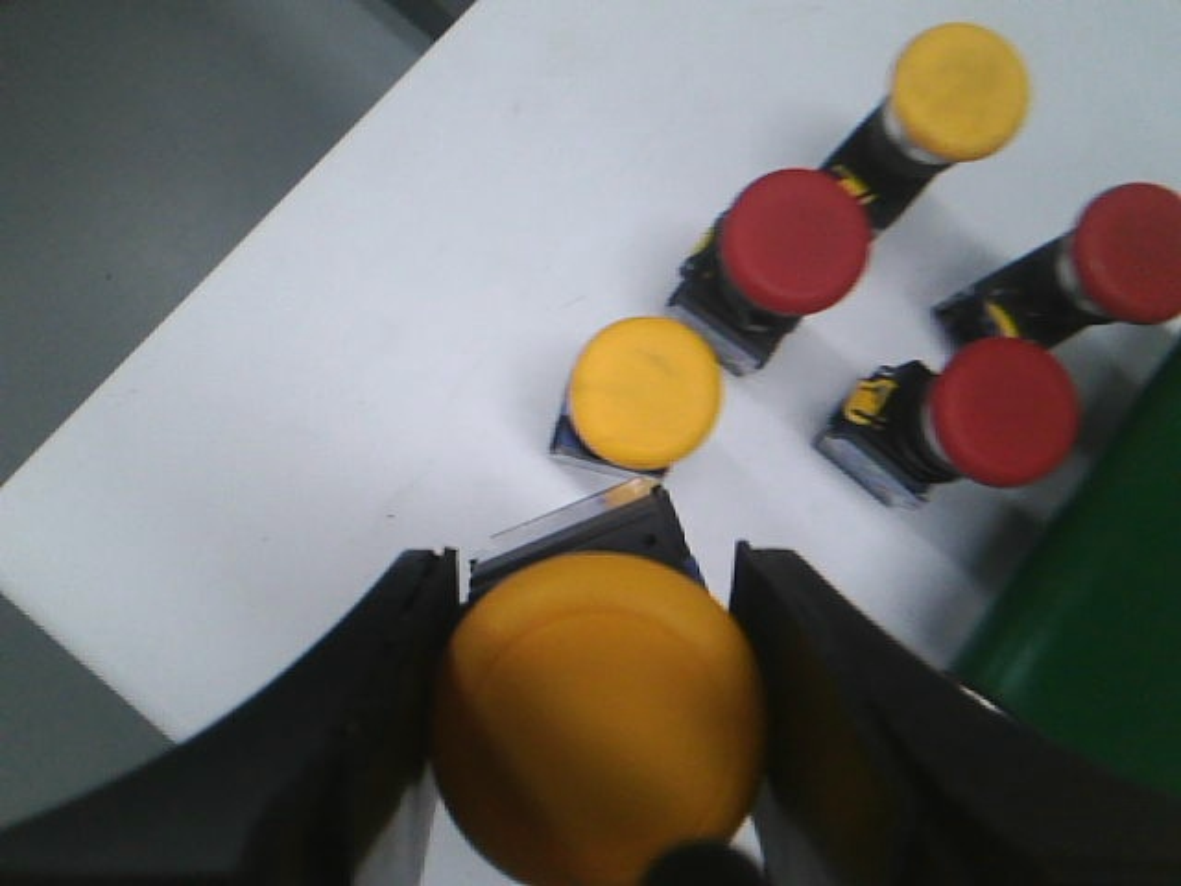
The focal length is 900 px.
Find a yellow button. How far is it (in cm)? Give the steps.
Pixel: (962, 83)
Opposite edges: (911, 42), (1007, 139)
Apparent span = √((1007 - 911)² + (139 - 42)²) = 136 px
True span ≈ 3.6 cm
Depth = focal length × true span / apparent span = 900 × 3.6 / 136 = 23.8 cm
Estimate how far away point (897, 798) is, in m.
0.071
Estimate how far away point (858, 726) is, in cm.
8.0
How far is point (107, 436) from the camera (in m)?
0.277
